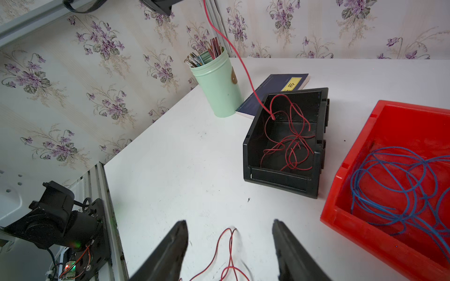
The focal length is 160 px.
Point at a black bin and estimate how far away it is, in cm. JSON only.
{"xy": [280, 178], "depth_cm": 25.6}
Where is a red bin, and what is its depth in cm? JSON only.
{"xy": [365, 233], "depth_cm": 17.8}
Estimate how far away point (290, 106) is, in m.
0.34
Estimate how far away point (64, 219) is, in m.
0.31
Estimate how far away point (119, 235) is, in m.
0.36
